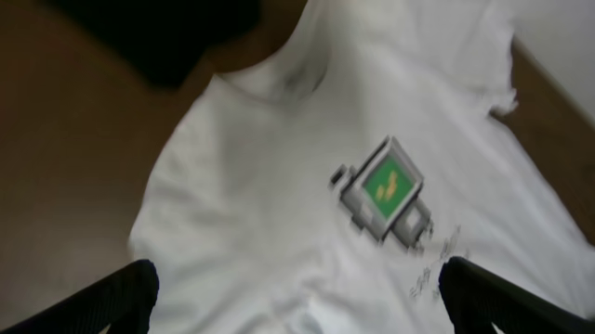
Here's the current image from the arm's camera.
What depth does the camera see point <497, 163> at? 44 centimetres.
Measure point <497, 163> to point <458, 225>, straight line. 12 centimetres.
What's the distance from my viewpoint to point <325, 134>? 34 centimetres.
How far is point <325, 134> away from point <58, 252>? 27 centimetres.
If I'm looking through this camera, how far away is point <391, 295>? 36 centimetres.
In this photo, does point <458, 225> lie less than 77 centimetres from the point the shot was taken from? Yes.
